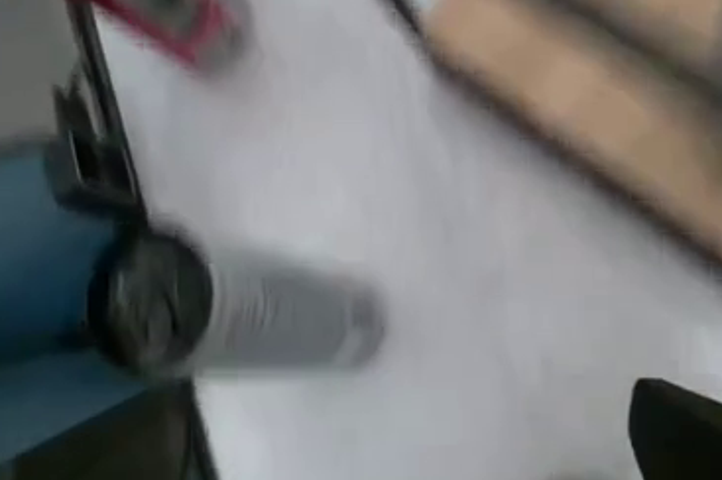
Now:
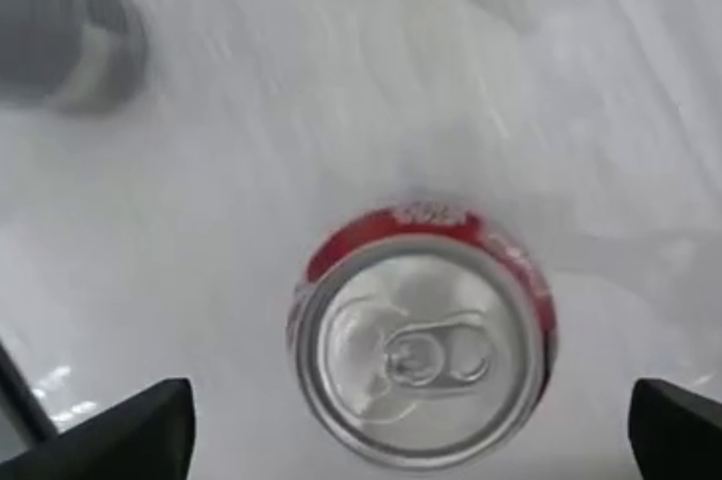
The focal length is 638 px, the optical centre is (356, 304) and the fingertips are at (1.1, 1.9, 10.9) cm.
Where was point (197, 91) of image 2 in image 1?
[417, 364]
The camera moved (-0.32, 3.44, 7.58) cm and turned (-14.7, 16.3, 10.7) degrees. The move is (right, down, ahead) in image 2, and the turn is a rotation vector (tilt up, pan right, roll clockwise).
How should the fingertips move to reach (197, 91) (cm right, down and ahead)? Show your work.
In image 1: (417, 364)
Lens distortion: small
Without the rotation = (417, 364) rotated by (14.7, -16.3, -10.7) degrees = (228, 203)
Disparity in y = 203 - 91 = 112 px
Pixels from centre = 203 - 304 = -101 px
Depth = (focal length * move down - pixels from centre * move ahead) / disparity = (638 * 3.44 - (-101) * 7.58) / 112 = (2194.72 - (-765.58)) / 112 = 2960.3 / 112 = 26.4 cm
Right of the camera = (x - centre x) * depth / focal length = (197 - 356) * 26.4 / 638 = -6.6 cm
Down from the camera = (y - centre y) * depth / focal length = (91 - 304) * 26.4 / 638 = -8.8 cm
From the fingertips = (right, down, depth) - fingertips = (-6.6, -8.8, 26.4) - (1.1, 1.9, 10.9) = (-7.7, -10.7, 15.5) cm
Between the fingers? no
